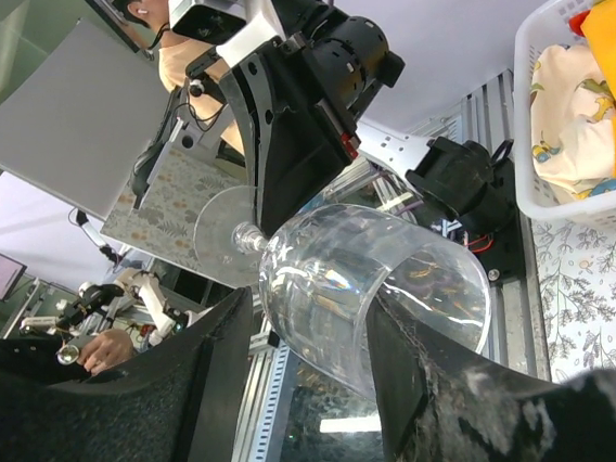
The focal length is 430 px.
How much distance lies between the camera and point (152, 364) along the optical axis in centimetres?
7.8

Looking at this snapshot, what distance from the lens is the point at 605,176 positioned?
1.229 feet

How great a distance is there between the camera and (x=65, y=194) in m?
1.98

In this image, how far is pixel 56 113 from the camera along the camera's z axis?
6.850 ft

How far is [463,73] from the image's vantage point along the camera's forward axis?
741 millimetres

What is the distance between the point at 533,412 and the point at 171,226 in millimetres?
2336

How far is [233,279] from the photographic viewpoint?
0.28 meters

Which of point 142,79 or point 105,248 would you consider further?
point 105,248

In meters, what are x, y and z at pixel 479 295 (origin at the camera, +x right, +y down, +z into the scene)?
(0.061, 0.023, 0.150)

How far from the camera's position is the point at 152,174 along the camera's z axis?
2.274 feet

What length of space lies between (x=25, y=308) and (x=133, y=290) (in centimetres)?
221.2

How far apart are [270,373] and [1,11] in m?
3.05

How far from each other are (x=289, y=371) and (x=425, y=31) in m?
0.63

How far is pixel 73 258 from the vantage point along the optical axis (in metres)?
2.95

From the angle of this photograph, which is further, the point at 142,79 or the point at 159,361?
the point at 142,79

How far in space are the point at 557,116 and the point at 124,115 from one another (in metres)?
2.27

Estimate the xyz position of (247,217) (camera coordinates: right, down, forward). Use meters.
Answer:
(-0.041, -0.009, 0.287)

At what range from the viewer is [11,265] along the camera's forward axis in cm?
273.6

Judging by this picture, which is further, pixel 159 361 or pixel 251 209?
pixel 251 209

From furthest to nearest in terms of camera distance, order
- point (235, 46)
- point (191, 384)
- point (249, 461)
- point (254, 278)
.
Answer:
1. point (249, 461)
2. point (235, 46)
3. point (254, 278)
4. point (191, 384)

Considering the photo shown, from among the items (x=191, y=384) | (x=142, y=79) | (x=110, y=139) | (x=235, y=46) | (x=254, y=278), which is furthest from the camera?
(x=142, y=79)

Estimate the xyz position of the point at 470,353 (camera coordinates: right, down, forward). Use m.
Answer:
(0.033, 0.025, 0.084)

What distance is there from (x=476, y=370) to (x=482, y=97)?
0.77 metres
